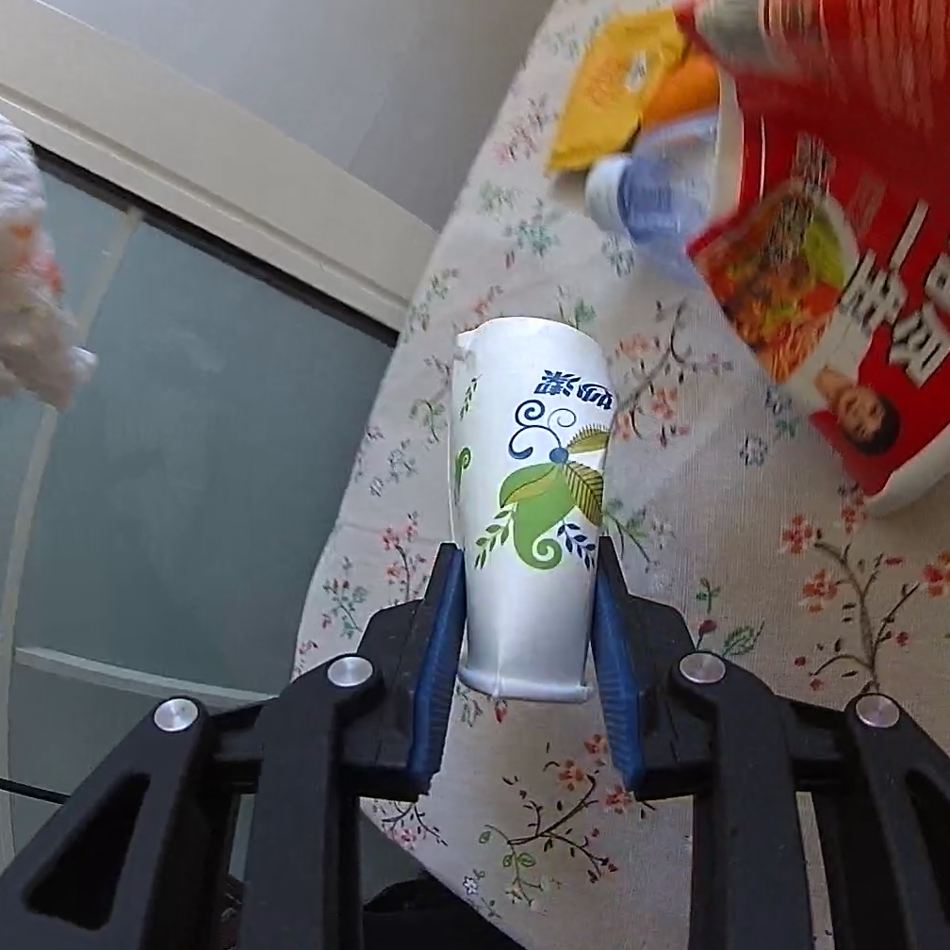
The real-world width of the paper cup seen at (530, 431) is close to 1.2 in.
